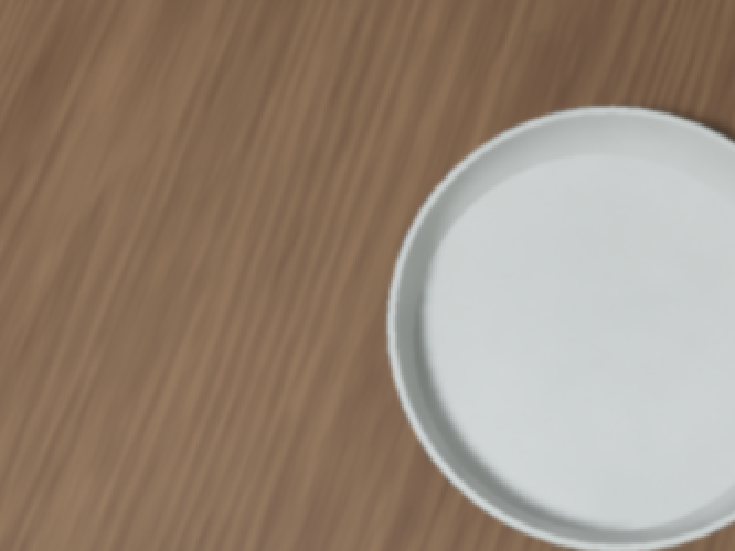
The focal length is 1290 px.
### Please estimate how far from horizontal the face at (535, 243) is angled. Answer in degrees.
Roughly 0°.

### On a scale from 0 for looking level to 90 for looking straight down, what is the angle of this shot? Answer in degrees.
Roughly 77°.

